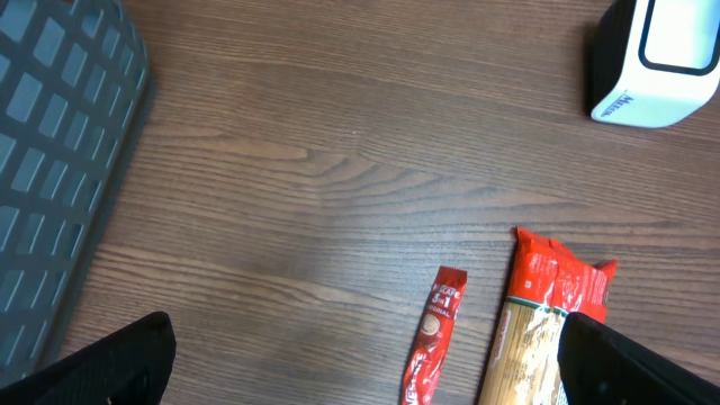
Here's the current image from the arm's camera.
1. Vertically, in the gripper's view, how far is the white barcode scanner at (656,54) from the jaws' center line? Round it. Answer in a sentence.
That's 5 centimetres up, gripper frame.
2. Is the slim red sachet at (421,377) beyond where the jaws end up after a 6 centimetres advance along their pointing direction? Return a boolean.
True
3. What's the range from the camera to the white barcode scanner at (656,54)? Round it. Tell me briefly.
32 centimetres, roughly.
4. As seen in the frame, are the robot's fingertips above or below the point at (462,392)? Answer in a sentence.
The robot's fingertips appear above the point at (462,392) in the frame.
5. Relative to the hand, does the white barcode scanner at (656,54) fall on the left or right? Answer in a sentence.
I'd say right.
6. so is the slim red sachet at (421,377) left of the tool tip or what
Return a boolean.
False
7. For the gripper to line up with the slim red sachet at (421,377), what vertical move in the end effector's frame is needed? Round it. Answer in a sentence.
Nudge it 19 centimetres down.
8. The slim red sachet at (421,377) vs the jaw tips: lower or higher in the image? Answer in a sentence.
In the image, the slim red sachet at (421,377) appears lower than the jaw tips.
